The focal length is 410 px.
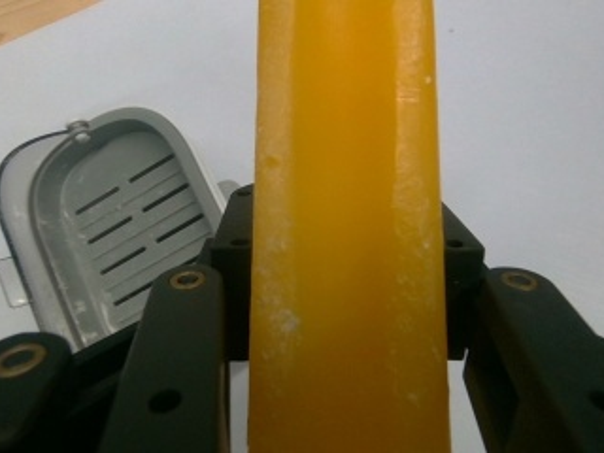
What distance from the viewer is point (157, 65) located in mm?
246

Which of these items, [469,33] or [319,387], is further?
[469,33]

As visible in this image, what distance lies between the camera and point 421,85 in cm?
7.7

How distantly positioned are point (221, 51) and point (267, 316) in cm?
22.1

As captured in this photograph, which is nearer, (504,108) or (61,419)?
(61,419)

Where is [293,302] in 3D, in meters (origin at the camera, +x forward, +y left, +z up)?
(0.072, 0.002, -0.013)

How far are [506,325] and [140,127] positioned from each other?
179mm

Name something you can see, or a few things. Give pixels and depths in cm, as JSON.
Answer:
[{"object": "grey oval dish", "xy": [106, 227], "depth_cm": 19.4}, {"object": "yellow-orange block", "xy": [348, 227], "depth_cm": 7.3}, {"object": "white worktop", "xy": [586, 133], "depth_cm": 25.9}]

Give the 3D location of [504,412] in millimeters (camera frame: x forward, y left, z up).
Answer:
(68, -34, -31)

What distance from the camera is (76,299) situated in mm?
187

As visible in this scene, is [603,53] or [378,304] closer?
[378,304]

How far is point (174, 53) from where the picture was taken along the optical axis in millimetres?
249

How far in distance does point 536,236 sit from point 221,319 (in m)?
0.232

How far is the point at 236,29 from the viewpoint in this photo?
255 mm

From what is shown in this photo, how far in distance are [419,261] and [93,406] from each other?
0.059 meters

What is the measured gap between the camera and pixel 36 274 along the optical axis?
0.174 meters

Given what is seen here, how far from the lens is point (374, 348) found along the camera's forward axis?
7.1cm

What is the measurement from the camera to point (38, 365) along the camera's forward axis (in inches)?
2.28
